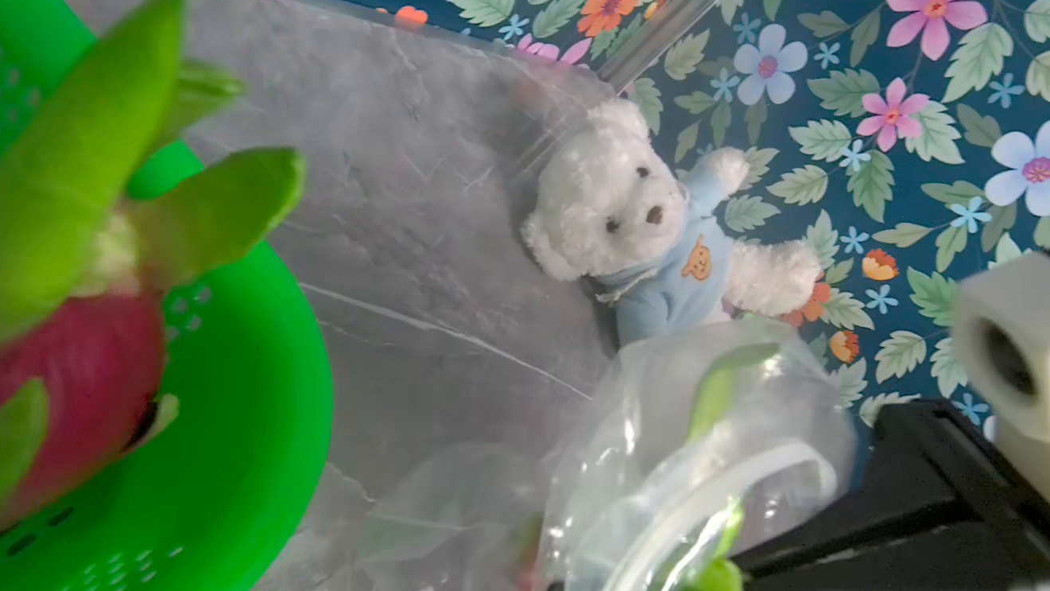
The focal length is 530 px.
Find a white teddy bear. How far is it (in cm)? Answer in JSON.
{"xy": [624, 227], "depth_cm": 42.1}
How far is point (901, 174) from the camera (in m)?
0.614
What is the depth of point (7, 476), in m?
0.110
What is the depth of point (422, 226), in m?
0.370
